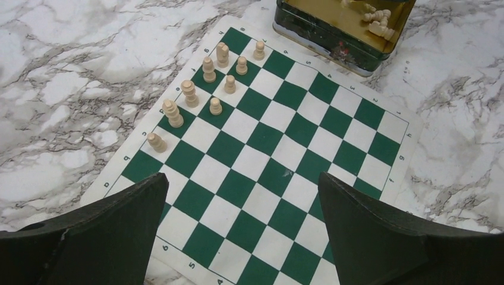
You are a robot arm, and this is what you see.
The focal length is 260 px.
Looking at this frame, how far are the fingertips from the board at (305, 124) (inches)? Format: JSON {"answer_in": 8.6}
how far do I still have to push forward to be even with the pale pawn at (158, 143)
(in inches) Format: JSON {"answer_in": 4.4}
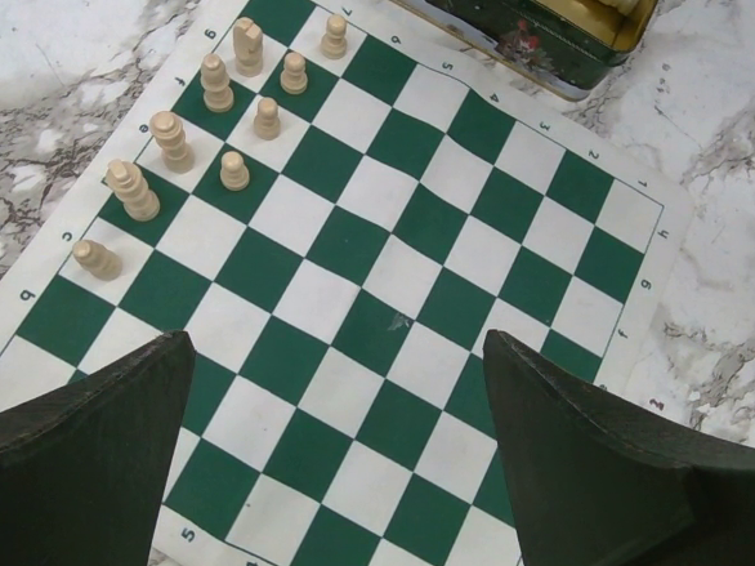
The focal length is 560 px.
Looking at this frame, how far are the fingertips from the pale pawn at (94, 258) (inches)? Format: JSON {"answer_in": 6.8}
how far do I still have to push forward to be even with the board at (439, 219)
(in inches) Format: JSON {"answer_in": 6.2}
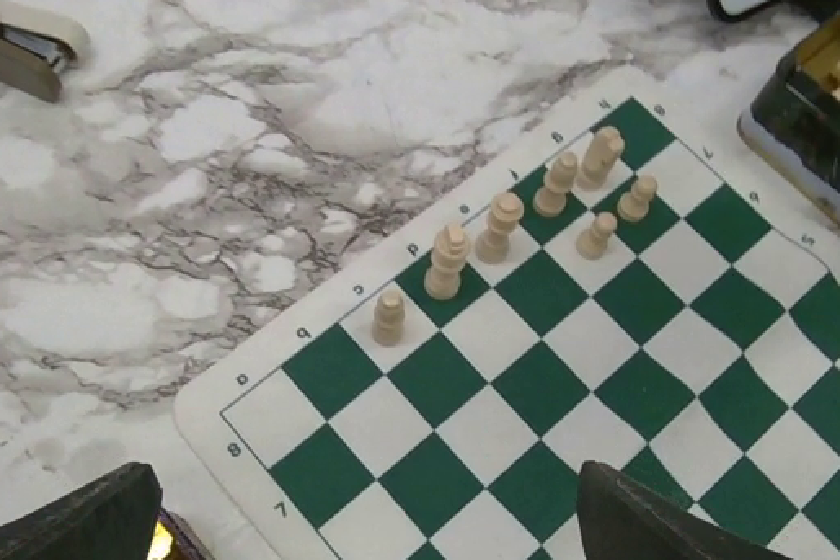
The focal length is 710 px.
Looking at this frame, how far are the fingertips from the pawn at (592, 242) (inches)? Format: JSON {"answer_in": 10.4}
